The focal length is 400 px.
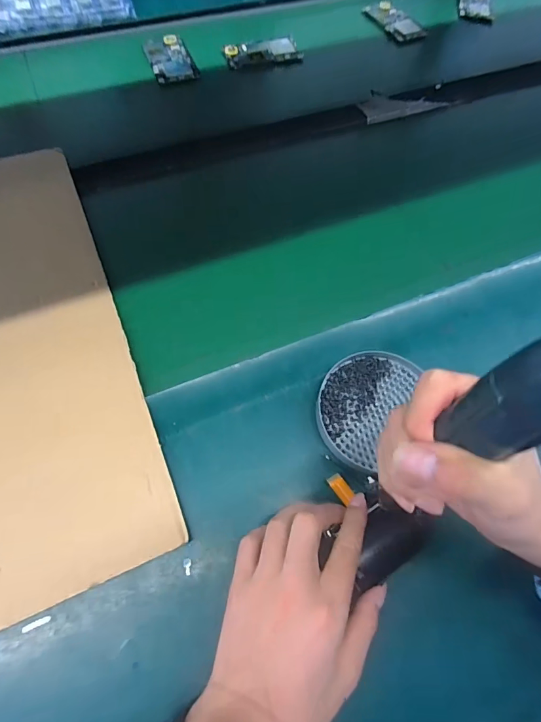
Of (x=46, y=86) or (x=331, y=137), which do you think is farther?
(x=331, y=137)

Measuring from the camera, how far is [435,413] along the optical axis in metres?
0.206

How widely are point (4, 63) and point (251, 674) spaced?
0.864 meters

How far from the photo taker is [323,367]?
0.402 m

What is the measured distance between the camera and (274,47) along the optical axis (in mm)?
664

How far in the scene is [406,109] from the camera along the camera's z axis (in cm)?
61.1

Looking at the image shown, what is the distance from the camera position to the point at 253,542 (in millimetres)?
306

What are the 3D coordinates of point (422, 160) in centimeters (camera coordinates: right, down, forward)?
(26.5, -34.9, 70.7)

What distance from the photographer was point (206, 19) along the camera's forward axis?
71.1 cm

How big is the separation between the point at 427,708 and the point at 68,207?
1.968ft

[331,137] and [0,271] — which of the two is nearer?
[0,271]

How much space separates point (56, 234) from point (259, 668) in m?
0.468

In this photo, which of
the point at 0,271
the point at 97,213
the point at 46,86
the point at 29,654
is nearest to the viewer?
the point at 29,654

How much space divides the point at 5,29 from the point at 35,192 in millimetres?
365

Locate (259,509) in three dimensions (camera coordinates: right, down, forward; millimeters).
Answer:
(-9, 130, 354)

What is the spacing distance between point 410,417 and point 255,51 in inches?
27.50

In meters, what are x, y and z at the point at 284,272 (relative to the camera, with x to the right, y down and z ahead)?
(0.017, -0.107, 0.491)

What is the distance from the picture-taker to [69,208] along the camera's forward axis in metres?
0.485

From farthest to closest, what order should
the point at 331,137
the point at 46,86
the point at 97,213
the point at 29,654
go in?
the point at 331,137, the point at 46,86, the point at 97,213, the point at 29,654

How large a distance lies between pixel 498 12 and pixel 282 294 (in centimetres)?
91.3

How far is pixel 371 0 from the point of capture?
2.489ft

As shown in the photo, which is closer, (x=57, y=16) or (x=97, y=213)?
(x=97, y=213)

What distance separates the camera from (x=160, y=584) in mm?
316
